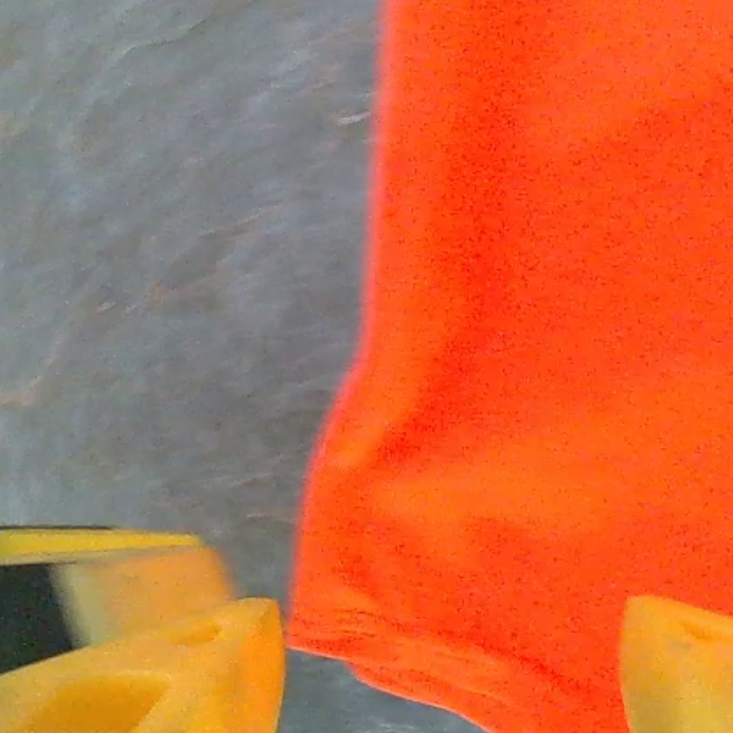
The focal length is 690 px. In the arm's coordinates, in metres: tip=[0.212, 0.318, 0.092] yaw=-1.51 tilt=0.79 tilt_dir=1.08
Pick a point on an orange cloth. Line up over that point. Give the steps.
Orange cloth: pixel (681, 357)
Spot straight below the gripper: (662, 517)
Error right in the image ≈ 0.003 m
Error up in the image ≈ 0.034 m
Image right, in the arm's axes = (cos(yaw), sin(yaw)) = (cos(-1.51), sin(-1.51)) = (0.061, -0.998)
Image up, in the arm's axes = (-sin(yaw), cos(yaw)) = (0.998, 0.061)
Move = error right × image right + error up × image up = 0.003 × (0.061, -0.998) + 0.034 × (0.998, 0.061) = (0.034, -0.001) m
Target = tip + move = (0.212, 0.318) + (0.034, -0.001) = (0.246, 0.317) m
Distance to move = √(0.034² + (-0.001)²) = 0.034 m
Lined up already (within 0.02 m)? 0.034 ≥ 0.02, so no
